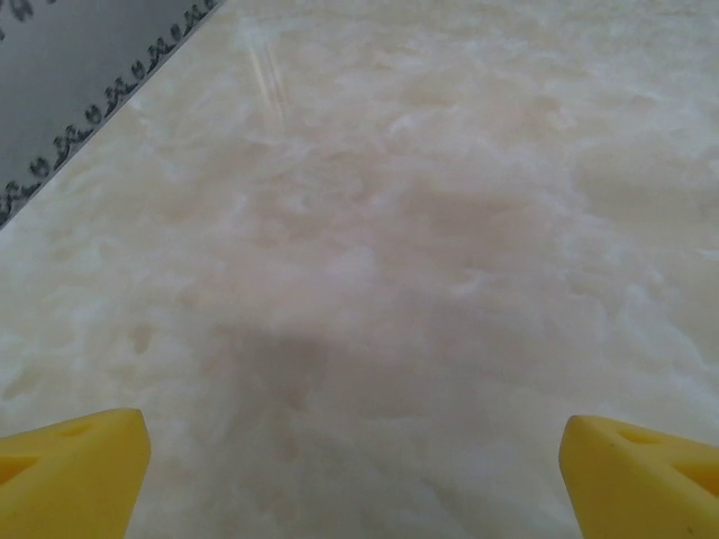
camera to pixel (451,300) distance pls The camera is 17.7 cm from pixel (451,300).
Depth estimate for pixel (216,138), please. 24.7 cm or so.
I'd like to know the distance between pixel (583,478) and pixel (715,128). About 21.8 cm apart.
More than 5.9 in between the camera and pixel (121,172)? yes
